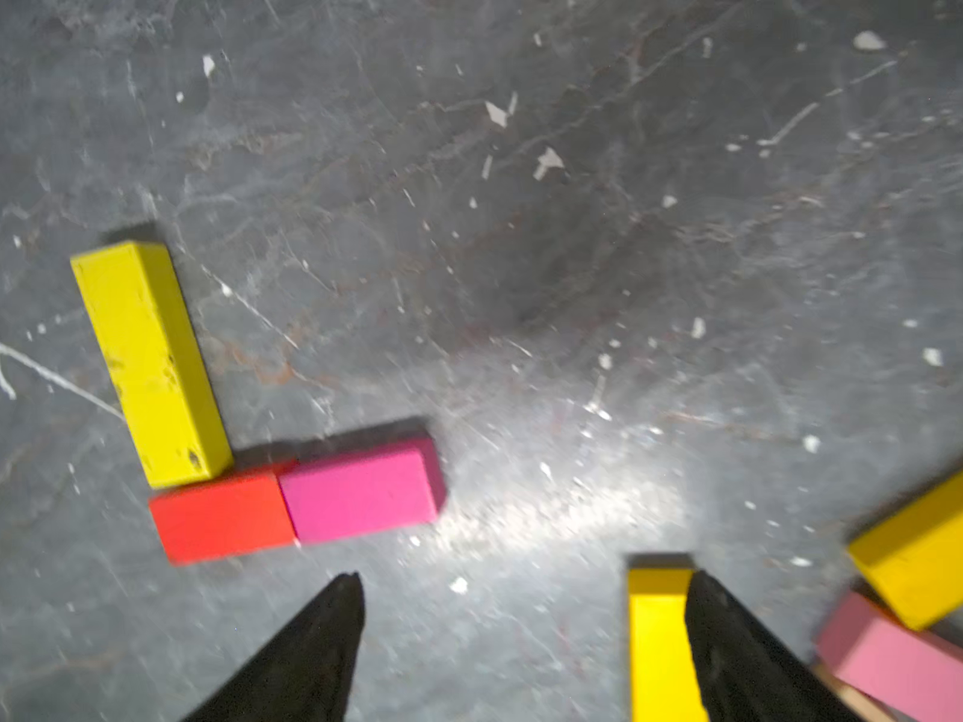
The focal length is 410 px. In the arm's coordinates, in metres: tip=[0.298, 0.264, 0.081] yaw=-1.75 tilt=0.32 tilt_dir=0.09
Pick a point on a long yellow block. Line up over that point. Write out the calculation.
Long yellow block: at (665, 690)
Spot straight below the gripper: (551, 468)
Gap right in the picture ≈ 0.048 m
Gap up in the picture ≈ -0.082 m
Picture right, in the arm's axes = (cos(yaw), sin(yaw)) = (cos(-1.75), sin(-1.75)) = (-0.178, -0.984)
Picture up, in the arm's axes = (-sin(yaw), cos(yaw)) = (0.984, -0.178)
Move = gap right × picture right + gap up × picture up = 0.048 × (-0.178, -0.984) + (-0.082) × (0.984, -0.178) = (-0.089, -0.033) m
New position = tip + move = (0.298, 0.264) + (-0.089, -0.033) = (0.209, 0.231) m
Length of the move = √((-0.089)² + (-0.033)²) = 0.095 m
Already lined up (within 0.02 m)? 0.095 ≥ 0.02, so no
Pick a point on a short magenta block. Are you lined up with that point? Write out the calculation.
Short magenta block: at (906, 668)
Spot straight below the gripper: (551, 468)
Gap right in the picture ≈ 0.137 m
Gap up in the picture ≈ -0.065 m
Picture right, in the arm's axes = (cos(yaw), sin(yaw)) = (cos(-1.75), sin(-1.75)) = (-0.178, -0.984)
Picture up, in the arm's axes = (-sin(yaw), cos(yaw)) = (0.984, -0.178)
Move = gap right × picture right + gap up × picture up = 0.137 × (-0.178, -0.984) + (-0.065) × (0.984, -0.178) = (-0.088, -0.123) m
New position = tip + move = (0.298, 0.264) + (-0.088, -0.123) = (0.210, 0.141) m
Length of the move = √((-0.088)² + (-0.123)²) = 0.151 m
Lined up (within 0.02 m)? 0.151 ≥ 0.02, so no
